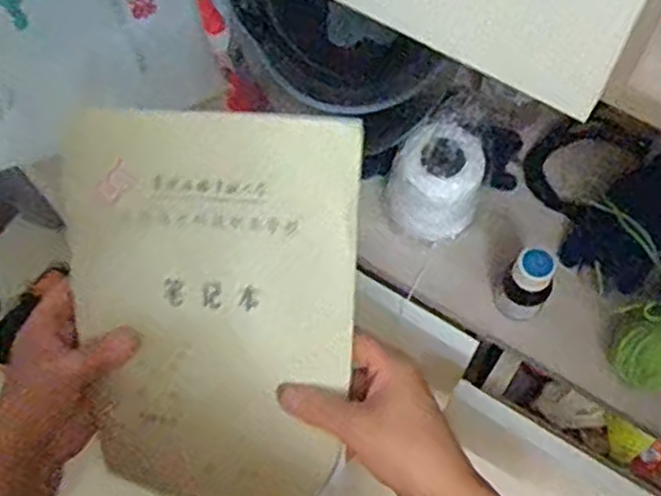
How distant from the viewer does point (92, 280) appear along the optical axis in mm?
468

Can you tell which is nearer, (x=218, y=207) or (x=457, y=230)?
(x=218, y=207)

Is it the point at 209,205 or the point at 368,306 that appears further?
the point at 368,306

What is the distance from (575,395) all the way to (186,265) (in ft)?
1.422

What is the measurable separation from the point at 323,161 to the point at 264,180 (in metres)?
0.037

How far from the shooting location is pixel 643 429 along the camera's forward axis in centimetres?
69.0

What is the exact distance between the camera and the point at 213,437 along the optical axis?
0.473 meters

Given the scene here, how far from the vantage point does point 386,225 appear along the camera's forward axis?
663mm

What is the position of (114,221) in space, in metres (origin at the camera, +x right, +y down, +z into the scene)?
(-0.132, -0.016, 0.451)

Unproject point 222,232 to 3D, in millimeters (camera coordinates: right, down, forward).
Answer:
(-65, -9, 444)

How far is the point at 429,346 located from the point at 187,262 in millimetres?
287

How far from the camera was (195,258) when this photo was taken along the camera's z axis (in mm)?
449

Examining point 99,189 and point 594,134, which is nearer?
point 99,189

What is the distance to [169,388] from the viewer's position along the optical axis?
0.471 m

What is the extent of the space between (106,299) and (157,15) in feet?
1.092

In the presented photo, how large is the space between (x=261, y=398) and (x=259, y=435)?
0.087ft

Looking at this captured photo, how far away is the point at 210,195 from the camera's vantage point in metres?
0.439

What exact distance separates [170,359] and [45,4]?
402 millimetres

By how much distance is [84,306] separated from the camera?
47.3 centimetres

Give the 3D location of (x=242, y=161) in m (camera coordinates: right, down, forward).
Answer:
(-0.051, -0.051, 0.428)

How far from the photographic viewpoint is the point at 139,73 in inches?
27.65
